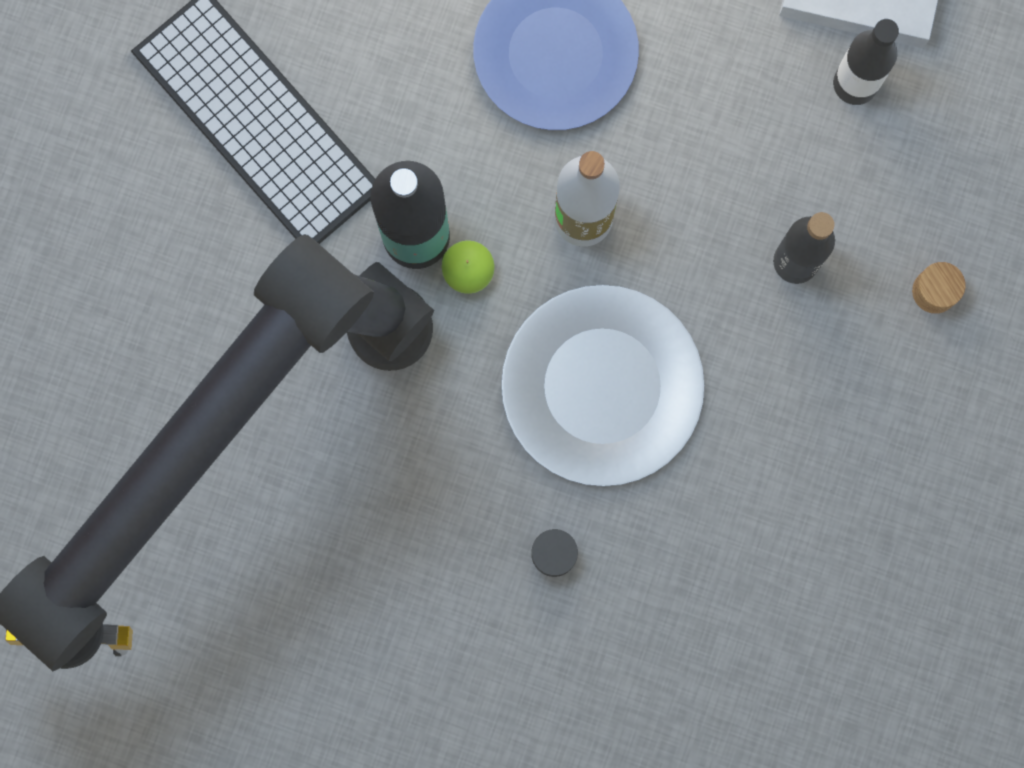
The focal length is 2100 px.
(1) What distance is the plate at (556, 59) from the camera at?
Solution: ~2.8 m
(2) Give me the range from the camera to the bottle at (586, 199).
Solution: ~2.5 m
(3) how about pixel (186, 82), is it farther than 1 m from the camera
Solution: yes
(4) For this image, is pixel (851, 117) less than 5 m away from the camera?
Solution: yes
